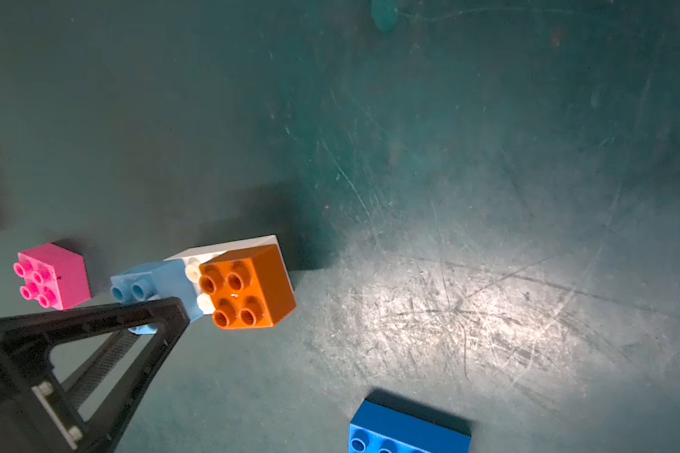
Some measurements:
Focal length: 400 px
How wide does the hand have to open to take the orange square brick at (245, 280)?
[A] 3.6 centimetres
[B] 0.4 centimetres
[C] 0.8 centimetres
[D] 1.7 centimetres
[A]
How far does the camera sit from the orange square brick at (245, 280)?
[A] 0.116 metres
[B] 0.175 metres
[B]
